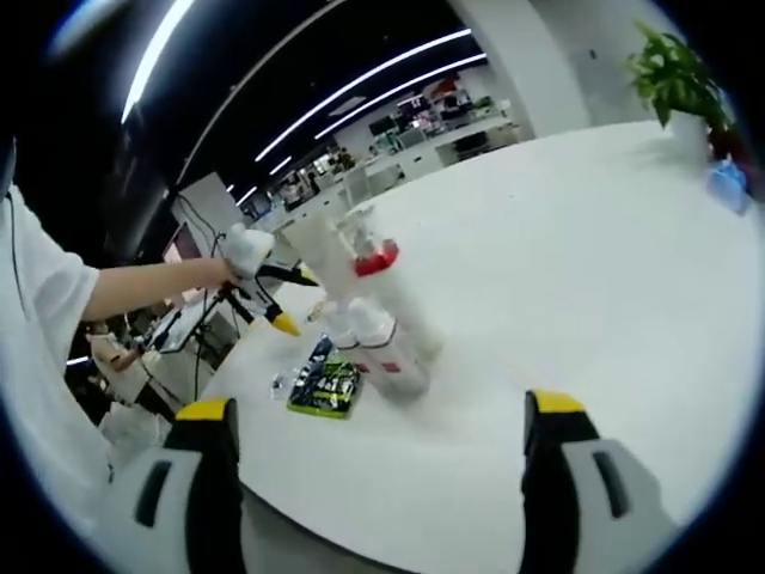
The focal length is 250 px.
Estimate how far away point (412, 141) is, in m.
3.472
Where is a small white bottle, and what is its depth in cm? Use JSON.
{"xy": [384, 340], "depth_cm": 19.3}
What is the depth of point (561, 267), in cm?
25.0
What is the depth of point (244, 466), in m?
0.237
